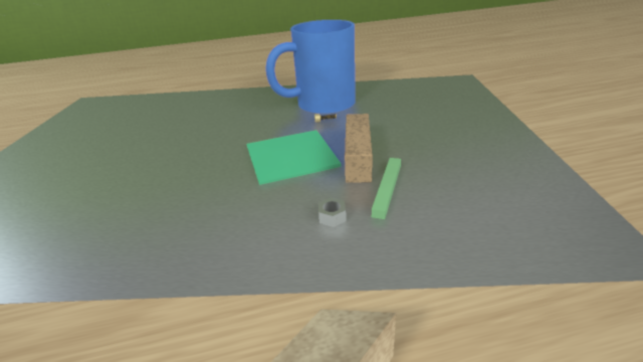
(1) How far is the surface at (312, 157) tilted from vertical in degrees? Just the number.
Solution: 90
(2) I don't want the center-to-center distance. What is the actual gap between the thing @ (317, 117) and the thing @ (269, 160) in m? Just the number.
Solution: 0.024
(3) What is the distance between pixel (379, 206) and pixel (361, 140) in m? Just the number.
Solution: 0.071
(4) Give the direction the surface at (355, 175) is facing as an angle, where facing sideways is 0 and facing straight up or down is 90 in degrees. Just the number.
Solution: 0
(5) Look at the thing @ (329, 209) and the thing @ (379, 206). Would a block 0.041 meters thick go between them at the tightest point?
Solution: no
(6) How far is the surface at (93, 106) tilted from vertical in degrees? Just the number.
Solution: 90
